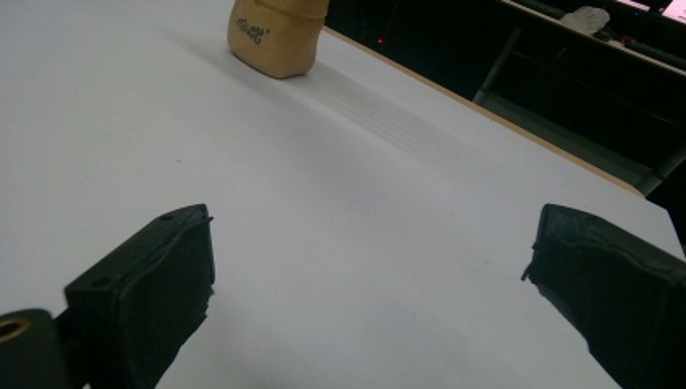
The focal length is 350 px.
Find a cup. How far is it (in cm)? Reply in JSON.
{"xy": [275, 33], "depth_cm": 29.8}
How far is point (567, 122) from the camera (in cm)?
154.8
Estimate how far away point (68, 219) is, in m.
0.150
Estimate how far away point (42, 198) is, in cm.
15.4
